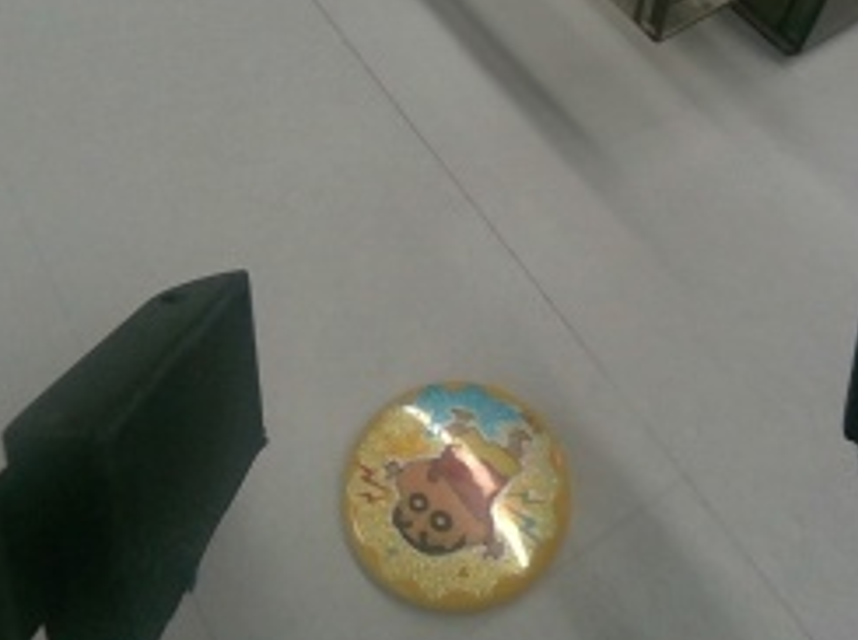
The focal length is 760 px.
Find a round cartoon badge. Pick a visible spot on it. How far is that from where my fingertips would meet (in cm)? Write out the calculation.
Where the fingertips would meet: pixel (545, 316), depth ≈ 11.2 cm
Round cartoon badge: pixel (457, 473), depth ≈ 14.8 cm
Forward = object depth − fingertip depth = 14.8 − 11.2 = 3.6 cm
Right of the fingertips ≈ -1.4 cm
Down from the fingertips ≈ 3.3 cm
Distance = √(forward² + right² + down²) = √(3.6² + (-1.4)² + 3.3²) = 5.1 cm
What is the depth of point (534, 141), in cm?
19.2
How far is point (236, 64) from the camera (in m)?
0.20
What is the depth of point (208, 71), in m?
0.20
